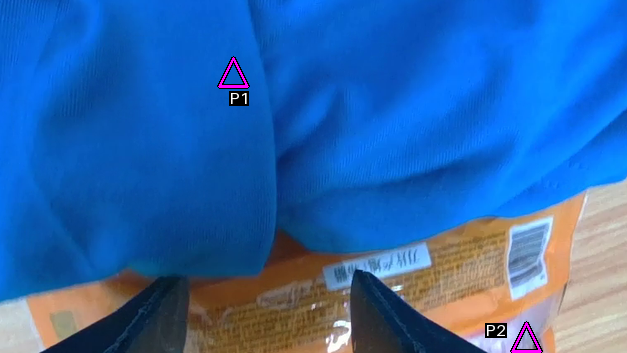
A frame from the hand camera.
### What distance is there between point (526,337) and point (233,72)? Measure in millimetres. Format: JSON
{"estimate_mm": 135}

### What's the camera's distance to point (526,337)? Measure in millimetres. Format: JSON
{"estimate_mm": 179}

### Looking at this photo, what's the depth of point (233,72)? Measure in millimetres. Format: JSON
{"estimate_mm": 106}

